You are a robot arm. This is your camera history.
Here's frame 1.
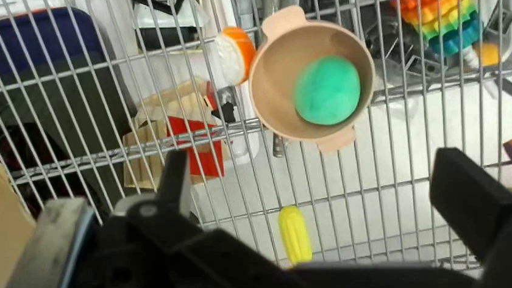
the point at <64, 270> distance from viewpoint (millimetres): 91
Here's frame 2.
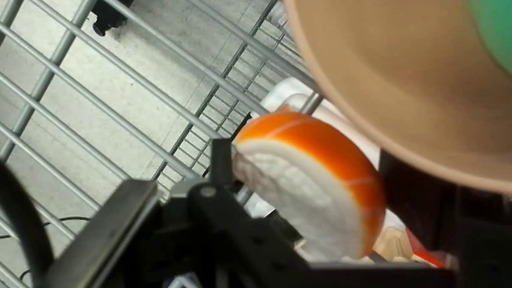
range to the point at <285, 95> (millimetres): 581
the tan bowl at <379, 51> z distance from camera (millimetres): 134
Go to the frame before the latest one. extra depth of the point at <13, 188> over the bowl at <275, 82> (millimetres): 80
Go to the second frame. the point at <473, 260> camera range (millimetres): 92
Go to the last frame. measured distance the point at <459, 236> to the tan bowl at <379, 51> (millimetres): 59
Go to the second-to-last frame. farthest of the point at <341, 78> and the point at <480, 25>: point at <480, 25>
